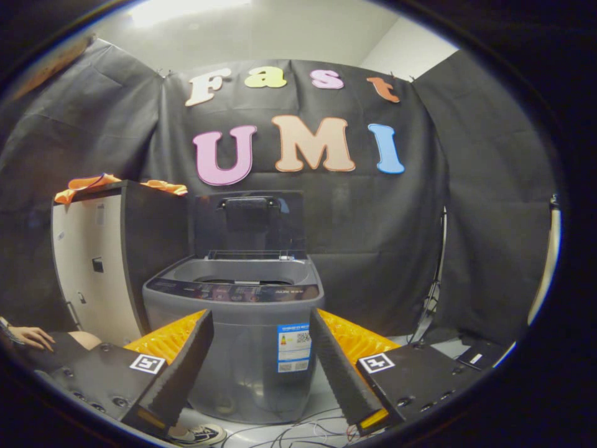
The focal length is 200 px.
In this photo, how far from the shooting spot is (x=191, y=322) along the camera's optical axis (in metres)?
0.105

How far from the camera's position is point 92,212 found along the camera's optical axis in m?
0.250

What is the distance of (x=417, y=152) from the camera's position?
36.52 inches

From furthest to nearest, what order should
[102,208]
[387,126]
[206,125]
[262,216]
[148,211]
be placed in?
[387,126] > [206,125] > [262,216] > [148,211] > [102,208]

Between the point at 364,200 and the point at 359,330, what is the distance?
0.844 meters

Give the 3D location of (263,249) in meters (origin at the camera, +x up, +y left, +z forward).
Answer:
(-0.091, 0.110, 0.634)

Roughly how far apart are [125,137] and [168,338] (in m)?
0.956

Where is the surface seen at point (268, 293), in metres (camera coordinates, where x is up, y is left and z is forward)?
(-0.132, 0.046, 0.317)

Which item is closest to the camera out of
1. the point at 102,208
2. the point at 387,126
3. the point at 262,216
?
the point at 102,208

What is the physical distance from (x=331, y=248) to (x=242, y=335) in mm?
655

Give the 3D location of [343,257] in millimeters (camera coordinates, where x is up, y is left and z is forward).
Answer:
(-166, -203, 879)

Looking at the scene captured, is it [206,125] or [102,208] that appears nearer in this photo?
[102,208]

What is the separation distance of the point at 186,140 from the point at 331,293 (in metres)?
1.075

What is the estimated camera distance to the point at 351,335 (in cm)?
10.1

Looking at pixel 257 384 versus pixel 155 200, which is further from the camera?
pixel 155 200

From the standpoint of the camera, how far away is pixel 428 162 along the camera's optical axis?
940mm

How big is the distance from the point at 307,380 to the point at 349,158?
93.2 centimetres

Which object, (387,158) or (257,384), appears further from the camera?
(387,158)

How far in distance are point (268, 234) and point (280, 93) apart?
834mm

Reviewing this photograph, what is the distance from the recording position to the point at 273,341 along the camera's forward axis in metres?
0.269

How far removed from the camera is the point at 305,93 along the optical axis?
2.799 feet

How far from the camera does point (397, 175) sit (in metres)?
0.906

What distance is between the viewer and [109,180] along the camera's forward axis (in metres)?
0.271
